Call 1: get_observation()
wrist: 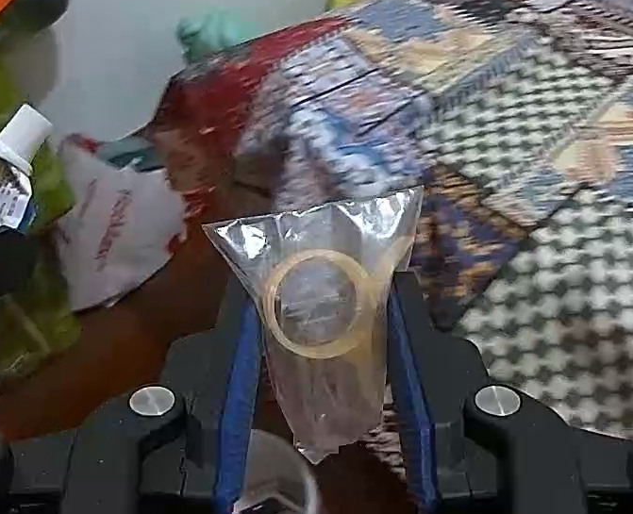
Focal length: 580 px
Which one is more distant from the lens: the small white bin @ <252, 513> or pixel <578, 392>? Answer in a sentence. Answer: The small white bin @ <252, 513> is farther.
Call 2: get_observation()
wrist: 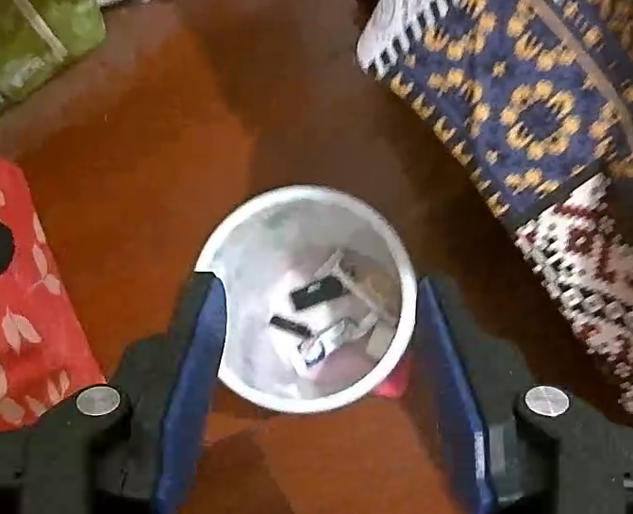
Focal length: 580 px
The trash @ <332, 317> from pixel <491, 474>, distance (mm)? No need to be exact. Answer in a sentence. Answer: The distance is about 555 millimeters.
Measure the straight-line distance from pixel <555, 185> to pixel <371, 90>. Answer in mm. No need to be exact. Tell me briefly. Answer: ~436 millimeters
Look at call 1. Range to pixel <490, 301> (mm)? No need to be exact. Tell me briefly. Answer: Estimated at 427 millimeters.
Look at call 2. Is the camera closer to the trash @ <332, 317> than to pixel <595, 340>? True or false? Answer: false
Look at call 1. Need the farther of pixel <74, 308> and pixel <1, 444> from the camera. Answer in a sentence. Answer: Pixel <74, 308> is the more distant one.
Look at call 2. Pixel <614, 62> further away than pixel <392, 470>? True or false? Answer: false
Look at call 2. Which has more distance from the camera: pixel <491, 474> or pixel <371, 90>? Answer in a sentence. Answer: I'd go with pixel <371, 90>.
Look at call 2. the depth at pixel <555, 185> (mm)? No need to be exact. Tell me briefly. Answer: Somewhere near 300 millimeters.
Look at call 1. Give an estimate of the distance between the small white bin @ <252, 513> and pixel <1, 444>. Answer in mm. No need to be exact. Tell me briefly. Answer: 785 millimeters or so.
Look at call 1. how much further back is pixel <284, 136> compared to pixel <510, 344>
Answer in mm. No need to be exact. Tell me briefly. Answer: 98 millimeters farther.
